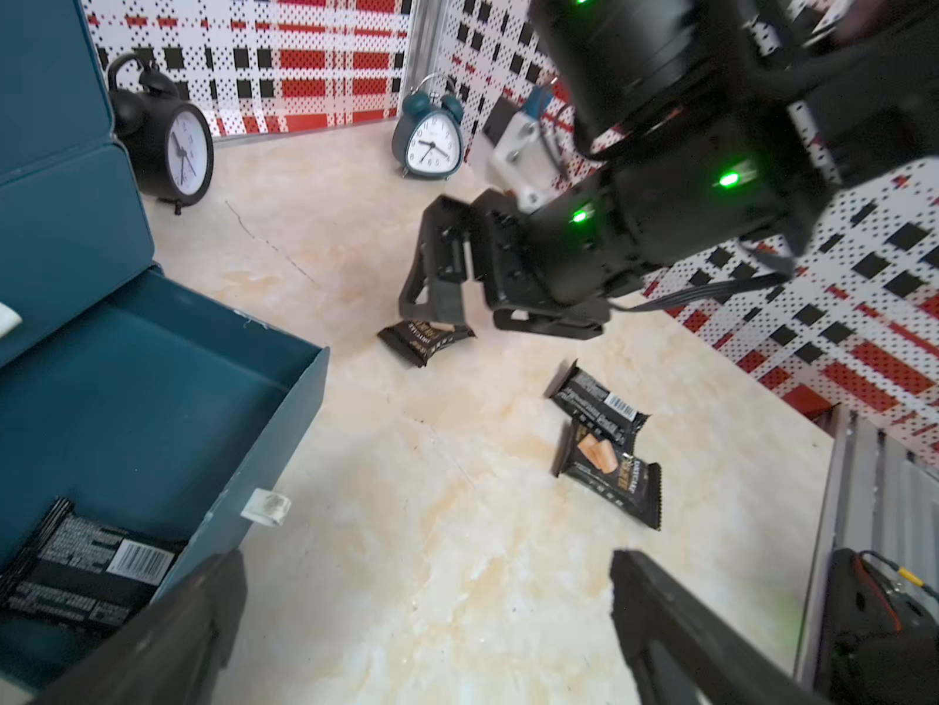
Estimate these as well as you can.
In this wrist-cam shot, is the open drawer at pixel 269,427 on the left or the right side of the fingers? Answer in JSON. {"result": "left"}
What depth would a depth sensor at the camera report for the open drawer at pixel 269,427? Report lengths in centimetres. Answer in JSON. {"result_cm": 21}
